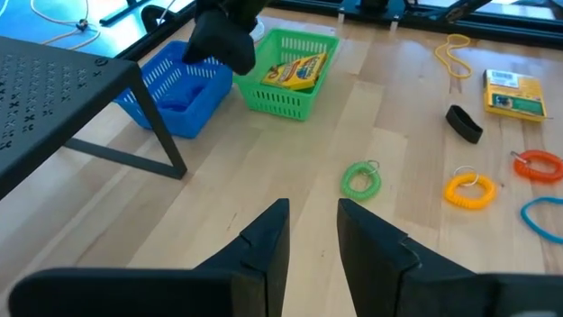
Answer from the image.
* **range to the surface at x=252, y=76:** 43cm
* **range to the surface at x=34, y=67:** 24cm
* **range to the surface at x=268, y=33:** 46cm
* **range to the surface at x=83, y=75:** 23cm
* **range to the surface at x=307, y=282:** 27cm
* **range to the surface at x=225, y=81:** 43cm
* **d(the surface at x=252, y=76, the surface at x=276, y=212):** 37cm
